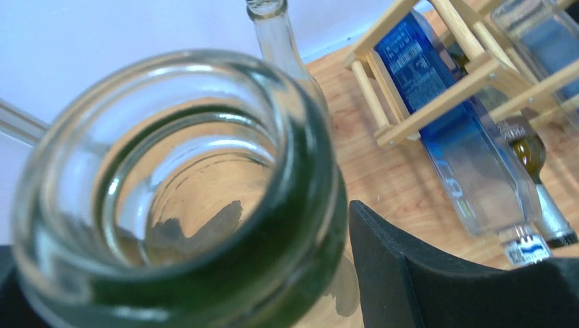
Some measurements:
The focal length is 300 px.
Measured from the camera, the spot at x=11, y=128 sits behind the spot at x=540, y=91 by 14.2 cm.
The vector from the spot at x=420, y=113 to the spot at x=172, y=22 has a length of 37.0 cm.
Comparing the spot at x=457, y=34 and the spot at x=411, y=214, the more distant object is the spot at x=411, y=214.
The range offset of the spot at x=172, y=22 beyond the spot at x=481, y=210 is 15.5 cm.
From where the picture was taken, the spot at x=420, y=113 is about 27.6 cm away.
